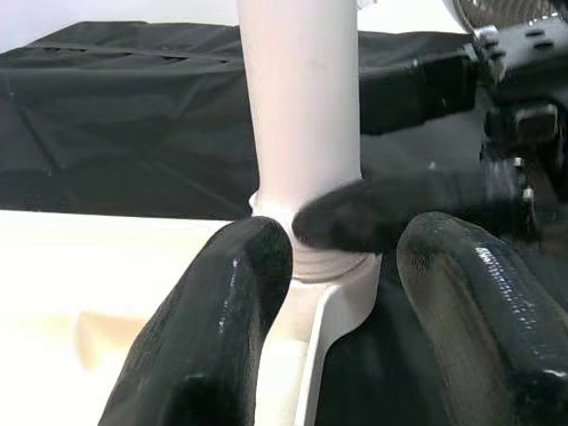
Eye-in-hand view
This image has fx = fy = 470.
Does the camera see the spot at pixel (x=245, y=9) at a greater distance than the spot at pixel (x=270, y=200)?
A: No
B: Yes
A
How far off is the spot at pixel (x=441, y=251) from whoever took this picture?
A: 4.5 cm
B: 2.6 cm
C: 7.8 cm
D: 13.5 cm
C
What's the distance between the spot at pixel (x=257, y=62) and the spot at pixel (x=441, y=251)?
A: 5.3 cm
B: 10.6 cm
B
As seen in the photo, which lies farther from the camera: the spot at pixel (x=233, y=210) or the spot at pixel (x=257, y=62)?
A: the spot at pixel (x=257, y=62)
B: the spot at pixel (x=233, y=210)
B
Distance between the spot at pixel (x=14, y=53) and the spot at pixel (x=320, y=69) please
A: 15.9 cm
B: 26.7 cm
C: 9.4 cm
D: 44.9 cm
D
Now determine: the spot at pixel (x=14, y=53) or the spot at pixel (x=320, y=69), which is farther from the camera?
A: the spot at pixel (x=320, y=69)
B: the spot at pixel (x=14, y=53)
B
